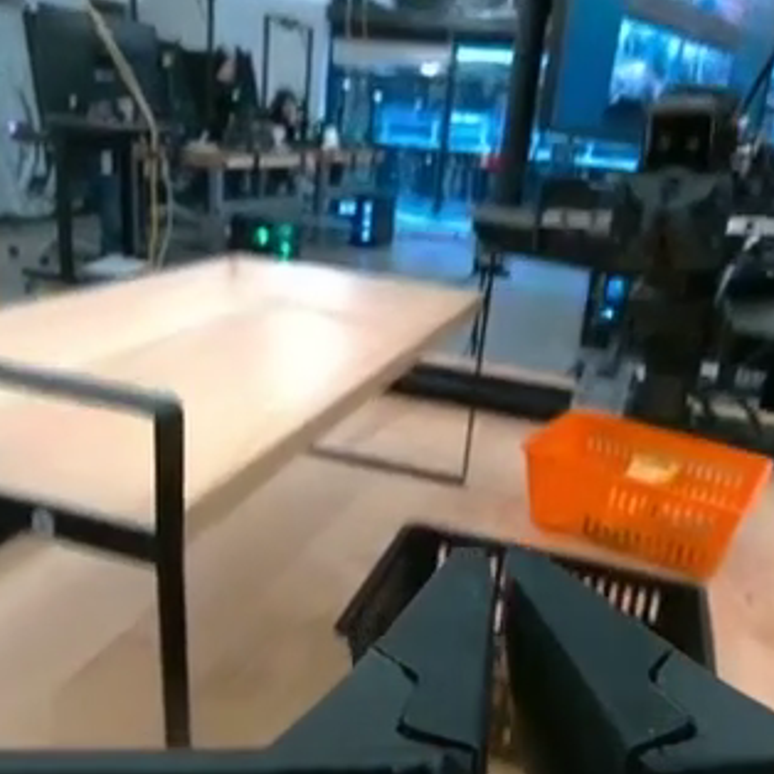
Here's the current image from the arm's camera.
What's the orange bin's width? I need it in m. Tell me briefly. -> The span of the orange bin from edge to edge is 0.146m.
